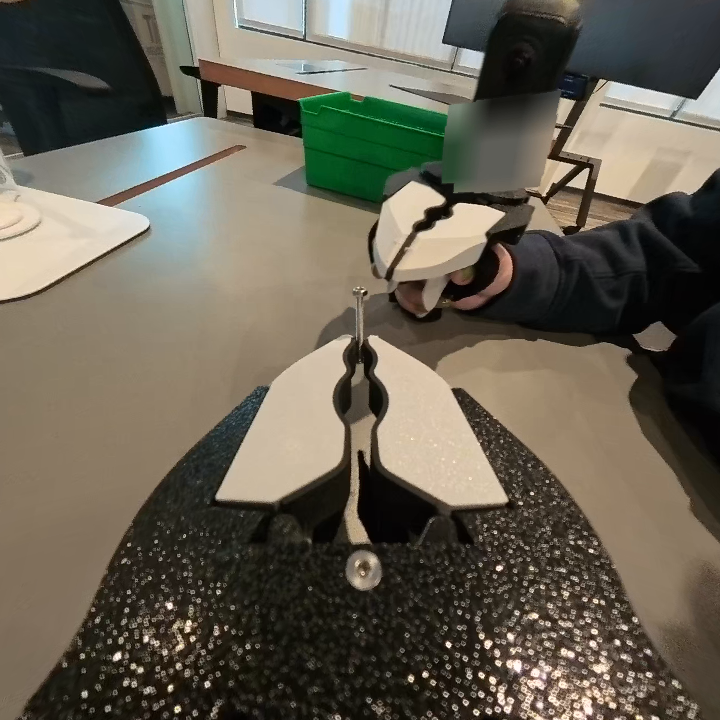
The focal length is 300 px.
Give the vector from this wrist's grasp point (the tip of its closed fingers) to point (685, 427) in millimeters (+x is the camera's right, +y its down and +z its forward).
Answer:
(253, 62, 91)

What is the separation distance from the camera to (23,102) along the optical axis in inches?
26.59

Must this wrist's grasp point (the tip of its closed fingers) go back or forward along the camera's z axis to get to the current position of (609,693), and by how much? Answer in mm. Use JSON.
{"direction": "back", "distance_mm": 106}

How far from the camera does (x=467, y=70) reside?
9.927 feet

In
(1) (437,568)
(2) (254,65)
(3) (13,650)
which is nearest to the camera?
(1) (437,568)

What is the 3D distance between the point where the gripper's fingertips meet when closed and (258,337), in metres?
0.119

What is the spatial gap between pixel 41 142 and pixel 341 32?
11.818 feet

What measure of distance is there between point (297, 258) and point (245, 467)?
0.942 ft

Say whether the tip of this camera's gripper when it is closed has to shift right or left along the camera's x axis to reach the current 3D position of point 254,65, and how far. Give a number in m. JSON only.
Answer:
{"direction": "left", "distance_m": 0.246}

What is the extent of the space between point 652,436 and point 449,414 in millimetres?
239

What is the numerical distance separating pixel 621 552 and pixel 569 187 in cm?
432.3

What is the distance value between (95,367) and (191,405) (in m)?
0.070

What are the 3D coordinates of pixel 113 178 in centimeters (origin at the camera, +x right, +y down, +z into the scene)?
(-31.8, -23.4, 39.1)

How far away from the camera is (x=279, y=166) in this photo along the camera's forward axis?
0.524 metres

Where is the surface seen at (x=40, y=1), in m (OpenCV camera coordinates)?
(-0.784, -0.881, 0.742)

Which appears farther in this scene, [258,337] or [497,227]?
[258,337]

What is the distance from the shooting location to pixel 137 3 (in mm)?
2670

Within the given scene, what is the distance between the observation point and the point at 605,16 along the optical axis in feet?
6.016

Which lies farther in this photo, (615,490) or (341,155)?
(341,155)

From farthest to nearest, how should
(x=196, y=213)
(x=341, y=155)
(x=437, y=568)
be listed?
(x=341, y=155), (x=196, y=213), (x=437, y=568)

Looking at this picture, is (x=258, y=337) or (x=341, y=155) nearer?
(x=258, y=337)

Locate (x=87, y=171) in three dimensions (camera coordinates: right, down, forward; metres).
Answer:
(-0.354, -0.245, 0.392)

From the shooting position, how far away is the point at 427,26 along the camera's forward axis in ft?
9.480

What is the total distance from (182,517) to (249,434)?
0.91 inches

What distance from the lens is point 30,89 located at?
614 mm

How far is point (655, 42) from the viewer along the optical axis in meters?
1.856

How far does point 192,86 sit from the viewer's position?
3141 millimetres
